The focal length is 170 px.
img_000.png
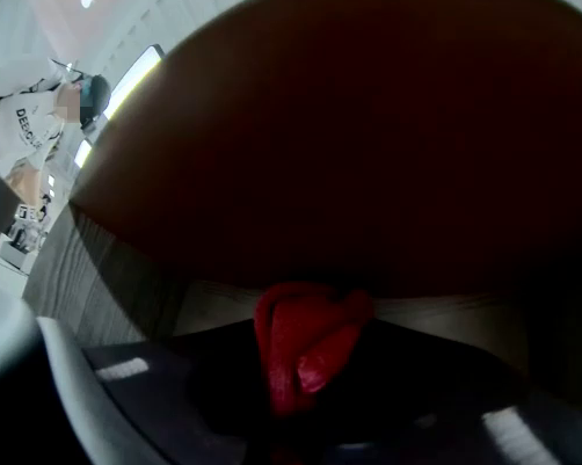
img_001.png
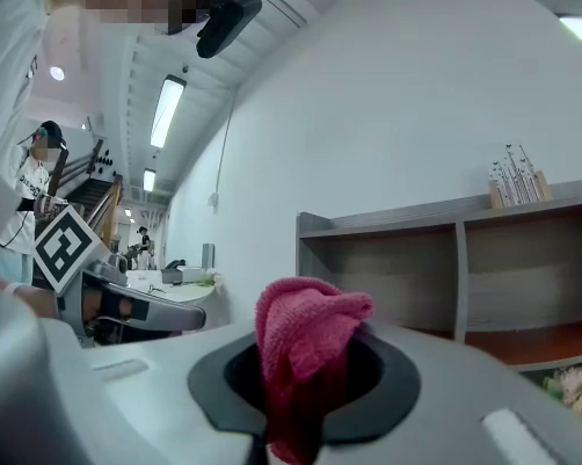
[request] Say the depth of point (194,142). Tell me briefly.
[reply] 239.3 cm or so.
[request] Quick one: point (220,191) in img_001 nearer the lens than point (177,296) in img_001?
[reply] No.
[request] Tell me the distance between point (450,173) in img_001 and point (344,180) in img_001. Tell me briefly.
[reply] Roughly 27.9 cm.
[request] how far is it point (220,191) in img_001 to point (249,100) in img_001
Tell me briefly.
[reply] Best guess: 76.6 cm.
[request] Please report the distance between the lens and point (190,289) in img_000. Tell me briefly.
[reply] Estimated at 16.4 cm.
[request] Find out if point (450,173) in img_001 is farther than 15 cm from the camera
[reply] Yes.
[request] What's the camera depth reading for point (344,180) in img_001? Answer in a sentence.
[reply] Its depth is about 48.5 cm.
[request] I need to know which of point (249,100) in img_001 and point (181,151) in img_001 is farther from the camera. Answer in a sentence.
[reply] Point (181,151) in img_001 is farther.
